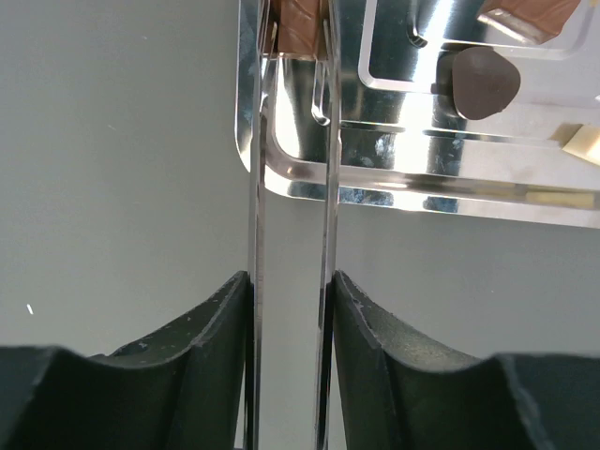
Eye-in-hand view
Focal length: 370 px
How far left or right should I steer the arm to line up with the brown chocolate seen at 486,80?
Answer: Right: 9.3cm.
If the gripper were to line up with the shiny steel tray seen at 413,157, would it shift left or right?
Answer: Right.
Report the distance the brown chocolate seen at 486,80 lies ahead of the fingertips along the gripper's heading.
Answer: 8.6cm.
